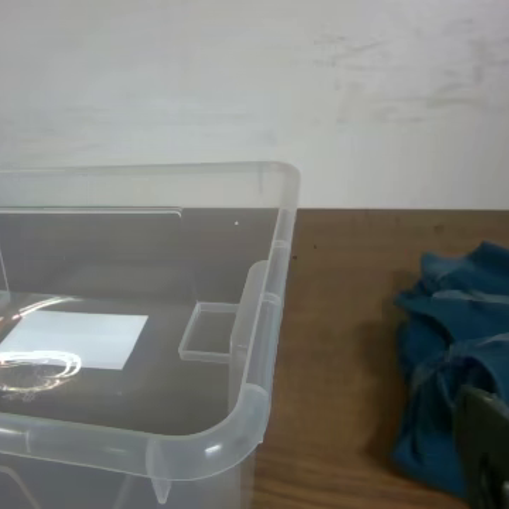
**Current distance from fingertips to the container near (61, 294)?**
about 40.2 centimetres

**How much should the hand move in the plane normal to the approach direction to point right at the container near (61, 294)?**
left by 14.2 centimetres / down by 16.4 centimetres

